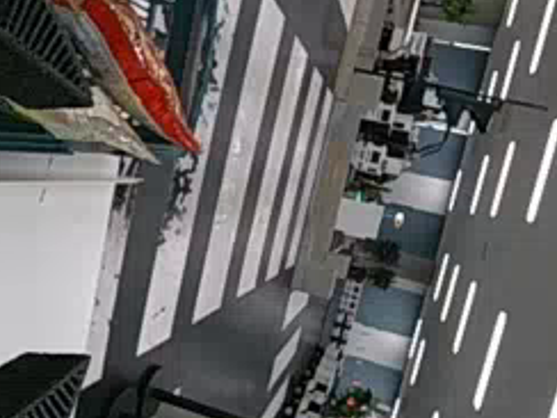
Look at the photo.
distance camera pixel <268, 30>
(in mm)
About 3380 millimeters.

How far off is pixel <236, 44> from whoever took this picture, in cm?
About 292.2 centimeters.

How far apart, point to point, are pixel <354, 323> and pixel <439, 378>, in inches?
About 246.7 inches.

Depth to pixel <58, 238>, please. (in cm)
About 57.9 centimeters.

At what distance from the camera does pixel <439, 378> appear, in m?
About 9.035 meters.

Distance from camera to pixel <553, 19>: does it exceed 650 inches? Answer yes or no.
No.

